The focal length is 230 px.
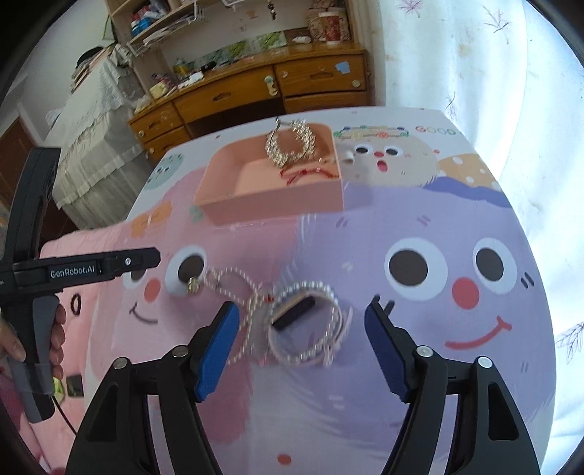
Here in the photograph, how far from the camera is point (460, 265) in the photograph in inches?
7.45

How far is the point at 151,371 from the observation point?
63mm

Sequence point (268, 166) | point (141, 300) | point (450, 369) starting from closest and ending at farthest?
point (450, 369) → point (141, 300) → point (268, 166)

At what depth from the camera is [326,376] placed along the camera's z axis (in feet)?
0.553

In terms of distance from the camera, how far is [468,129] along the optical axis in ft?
0.905

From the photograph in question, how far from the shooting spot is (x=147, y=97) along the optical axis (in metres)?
0.750

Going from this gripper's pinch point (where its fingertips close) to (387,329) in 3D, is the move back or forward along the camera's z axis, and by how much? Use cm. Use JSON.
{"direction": "back", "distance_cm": 4.1}

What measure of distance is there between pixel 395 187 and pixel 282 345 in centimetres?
22.3

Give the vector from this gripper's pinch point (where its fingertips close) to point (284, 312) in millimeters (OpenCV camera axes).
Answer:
(-16, 14, 50)

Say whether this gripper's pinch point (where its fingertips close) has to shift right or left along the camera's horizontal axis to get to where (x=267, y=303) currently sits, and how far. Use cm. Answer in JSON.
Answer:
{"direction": "left", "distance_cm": 3.5}

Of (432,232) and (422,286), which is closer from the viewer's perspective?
(422,286)

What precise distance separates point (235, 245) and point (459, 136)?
1.372 ft

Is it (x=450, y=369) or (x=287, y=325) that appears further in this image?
(x=287, y=325)

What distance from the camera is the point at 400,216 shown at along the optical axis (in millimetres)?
234

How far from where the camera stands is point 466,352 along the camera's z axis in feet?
0.483

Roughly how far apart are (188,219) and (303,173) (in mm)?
182

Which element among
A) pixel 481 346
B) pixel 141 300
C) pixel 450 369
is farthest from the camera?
pixel 141 300

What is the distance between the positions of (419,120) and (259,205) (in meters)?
0.349

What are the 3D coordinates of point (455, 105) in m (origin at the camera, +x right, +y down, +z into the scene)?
(0.294, -0.278, 0.284)

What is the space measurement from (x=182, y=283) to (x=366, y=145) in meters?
0.325

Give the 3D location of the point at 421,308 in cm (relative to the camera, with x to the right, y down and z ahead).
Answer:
(11.0, 5.3, 17.9)

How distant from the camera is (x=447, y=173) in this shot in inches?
9.99

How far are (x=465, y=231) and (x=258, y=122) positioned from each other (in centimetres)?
43.5

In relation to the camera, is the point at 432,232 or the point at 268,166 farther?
the point at 268,166

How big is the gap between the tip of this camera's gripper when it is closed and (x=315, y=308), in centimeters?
7.5

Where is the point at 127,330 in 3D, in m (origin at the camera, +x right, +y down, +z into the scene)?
(-0.242, 0.110, 0.227)

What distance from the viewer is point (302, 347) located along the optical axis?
0.608ft
